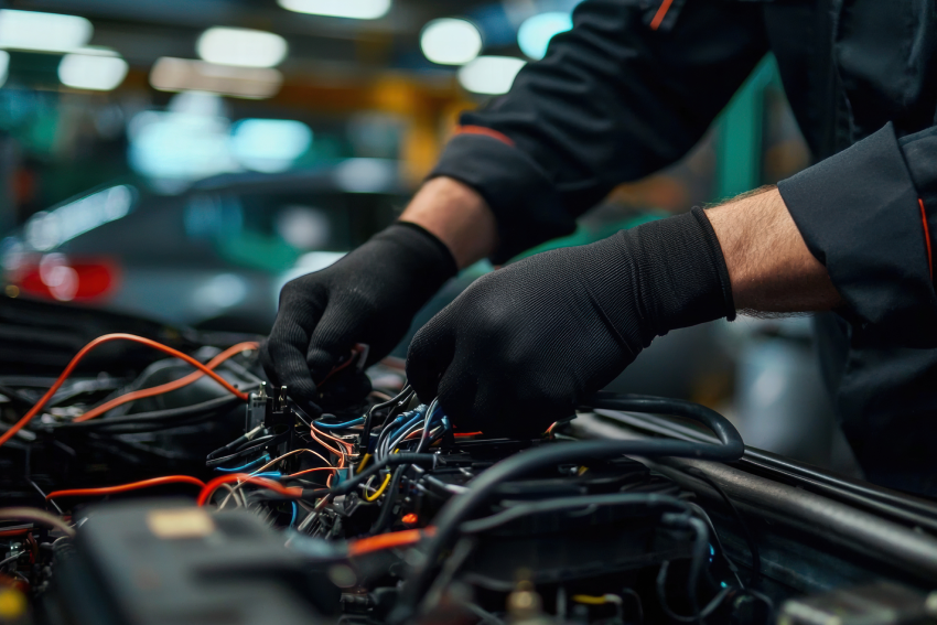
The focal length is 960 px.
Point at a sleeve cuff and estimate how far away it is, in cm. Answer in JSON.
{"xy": [507, 191], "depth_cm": 72.0}
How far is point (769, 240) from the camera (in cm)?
50.7
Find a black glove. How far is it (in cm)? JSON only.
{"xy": [566, 323], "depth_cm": 51.2}
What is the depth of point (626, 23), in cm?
72.4
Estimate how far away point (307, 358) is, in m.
0.591
